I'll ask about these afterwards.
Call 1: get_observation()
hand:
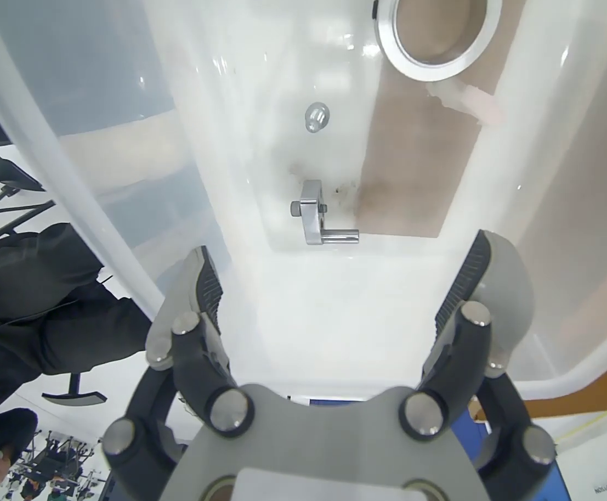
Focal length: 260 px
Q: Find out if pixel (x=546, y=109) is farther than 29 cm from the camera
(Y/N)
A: N
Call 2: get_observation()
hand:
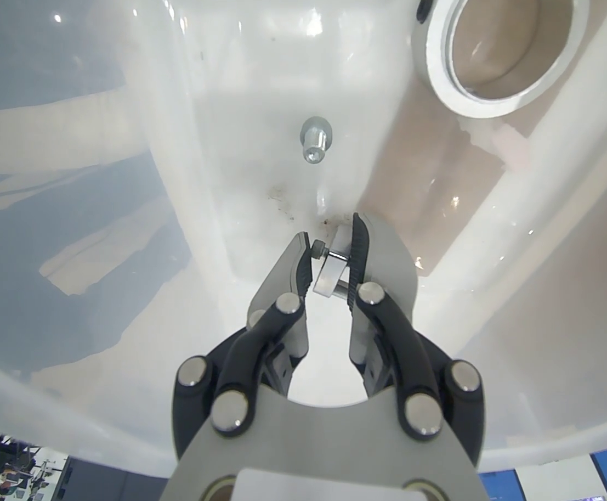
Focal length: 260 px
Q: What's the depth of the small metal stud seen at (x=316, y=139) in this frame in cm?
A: It's 9.8 cm away.
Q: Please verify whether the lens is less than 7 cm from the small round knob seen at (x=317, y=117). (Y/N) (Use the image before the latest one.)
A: N
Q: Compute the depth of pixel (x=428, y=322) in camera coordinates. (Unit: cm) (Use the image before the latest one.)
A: 26.3 cm from the camera.
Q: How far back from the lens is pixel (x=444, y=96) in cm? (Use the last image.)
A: The camera is 8.6 cm from pixel (x=444, y=96).
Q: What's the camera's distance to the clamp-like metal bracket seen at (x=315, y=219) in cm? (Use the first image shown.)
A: Approximately 15.9 cm.
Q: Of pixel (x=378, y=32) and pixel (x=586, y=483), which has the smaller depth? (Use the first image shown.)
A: Closer: pixel (x=378, y=32)
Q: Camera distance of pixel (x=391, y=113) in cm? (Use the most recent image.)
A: Maybe 9.4 cm.
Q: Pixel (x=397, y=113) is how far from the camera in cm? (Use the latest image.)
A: The depth is 9.4 cm.
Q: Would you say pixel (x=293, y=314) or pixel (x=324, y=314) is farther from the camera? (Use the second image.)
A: Pixel (x=324, y=314) is farther.
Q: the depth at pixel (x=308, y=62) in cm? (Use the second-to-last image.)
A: Looks like 11.8 cm.
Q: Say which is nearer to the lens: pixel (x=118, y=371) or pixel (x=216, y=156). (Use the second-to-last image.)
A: It looks like pixel (x=216, y=156) is nearer.
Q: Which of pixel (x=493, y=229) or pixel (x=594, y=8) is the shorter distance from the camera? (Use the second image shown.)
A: Pixel (x=594, y=8) is nearer.
